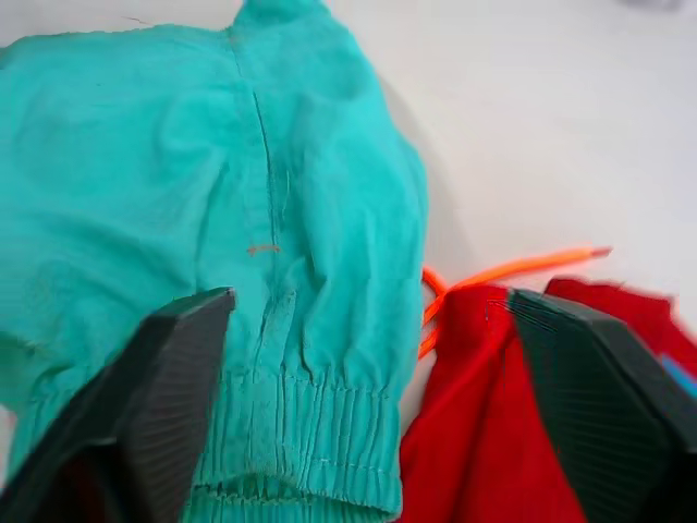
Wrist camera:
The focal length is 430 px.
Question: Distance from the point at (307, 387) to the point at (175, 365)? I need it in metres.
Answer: 0.051 metres

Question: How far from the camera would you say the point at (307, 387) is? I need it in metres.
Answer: 0.115 metres

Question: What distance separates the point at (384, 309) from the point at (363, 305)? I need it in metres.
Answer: 0.007 metres

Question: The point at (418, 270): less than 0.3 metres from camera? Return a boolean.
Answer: true

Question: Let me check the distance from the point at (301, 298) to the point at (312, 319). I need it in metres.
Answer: 0.009 metres

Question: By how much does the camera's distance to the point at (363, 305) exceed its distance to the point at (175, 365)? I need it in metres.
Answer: 0.059 metres

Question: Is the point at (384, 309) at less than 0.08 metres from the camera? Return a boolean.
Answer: false

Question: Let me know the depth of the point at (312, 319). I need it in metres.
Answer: 0.127 metres

